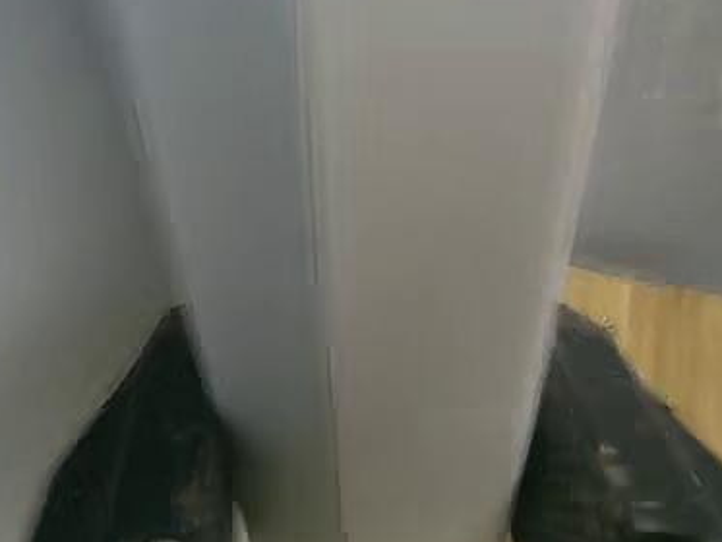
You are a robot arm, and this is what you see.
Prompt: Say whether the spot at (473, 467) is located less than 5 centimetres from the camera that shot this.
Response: no

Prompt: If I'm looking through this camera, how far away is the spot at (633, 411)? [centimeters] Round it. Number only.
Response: 7

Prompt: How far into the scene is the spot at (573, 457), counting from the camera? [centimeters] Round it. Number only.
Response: 6

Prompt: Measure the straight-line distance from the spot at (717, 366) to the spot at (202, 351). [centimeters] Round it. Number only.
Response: 51

